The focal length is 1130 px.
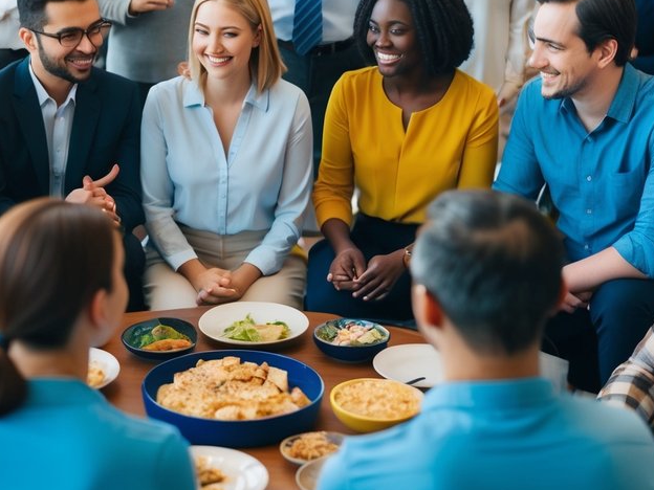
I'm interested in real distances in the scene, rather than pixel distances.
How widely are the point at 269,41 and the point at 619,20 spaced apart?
1012 millimetres

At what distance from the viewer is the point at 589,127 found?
10.6 feet

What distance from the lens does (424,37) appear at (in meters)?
3.38

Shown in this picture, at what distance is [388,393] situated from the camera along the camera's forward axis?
2.32 m

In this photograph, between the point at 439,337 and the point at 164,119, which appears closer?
the point at 439,337

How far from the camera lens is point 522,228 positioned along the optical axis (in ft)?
4.97

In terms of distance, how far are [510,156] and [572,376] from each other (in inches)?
26.3

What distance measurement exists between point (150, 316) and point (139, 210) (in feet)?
2.51

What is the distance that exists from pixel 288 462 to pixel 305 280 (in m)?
1.40

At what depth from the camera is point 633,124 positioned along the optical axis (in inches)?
124

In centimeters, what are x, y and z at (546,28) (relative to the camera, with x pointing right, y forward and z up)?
(60, 313, 59)

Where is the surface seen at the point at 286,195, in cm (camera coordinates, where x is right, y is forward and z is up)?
(-13, 351, 15)

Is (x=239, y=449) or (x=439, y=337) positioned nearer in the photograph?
(x=439, y=337)

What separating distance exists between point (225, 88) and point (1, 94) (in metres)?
0.69

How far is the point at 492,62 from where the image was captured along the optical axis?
420cm

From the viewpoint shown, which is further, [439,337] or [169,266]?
[169,266]

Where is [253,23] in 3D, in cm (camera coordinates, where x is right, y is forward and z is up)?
(-22, 337, 66)

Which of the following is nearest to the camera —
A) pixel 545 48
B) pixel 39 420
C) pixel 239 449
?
pixel 39 420

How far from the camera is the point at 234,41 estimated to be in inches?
131

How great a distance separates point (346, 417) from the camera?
2.19 meters

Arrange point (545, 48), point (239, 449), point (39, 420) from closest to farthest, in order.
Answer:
point (39, 420) → point (239, 449) → point (545, 48)

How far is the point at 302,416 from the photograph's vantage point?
7.21ft

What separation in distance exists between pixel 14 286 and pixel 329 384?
106cm
